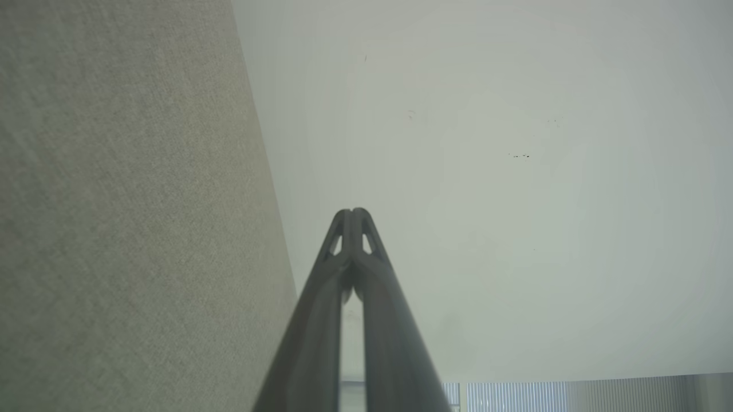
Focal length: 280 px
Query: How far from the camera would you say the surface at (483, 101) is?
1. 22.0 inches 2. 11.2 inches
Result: 1
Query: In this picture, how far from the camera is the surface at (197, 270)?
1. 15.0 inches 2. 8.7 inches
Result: 2
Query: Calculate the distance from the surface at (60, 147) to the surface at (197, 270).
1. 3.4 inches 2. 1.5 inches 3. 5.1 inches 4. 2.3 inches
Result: 3
